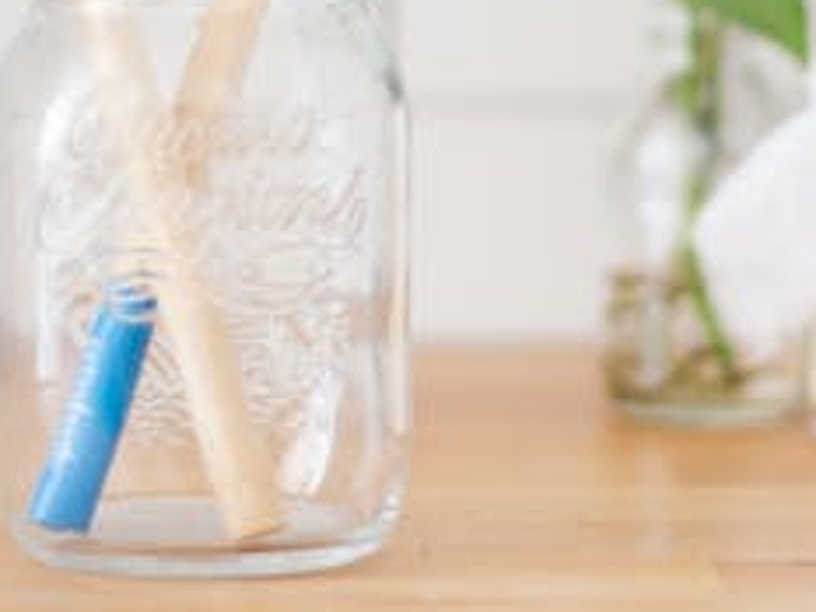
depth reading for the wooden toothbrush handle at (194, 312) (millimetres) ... 694
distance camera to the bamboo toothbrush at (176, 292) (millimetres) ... 697
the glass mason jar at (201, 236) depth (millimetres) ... 706
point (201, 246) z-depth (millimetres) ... 706
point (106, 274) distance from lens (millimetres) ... 708
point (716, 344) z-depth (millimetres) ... 873
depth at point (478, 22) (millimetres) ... 996
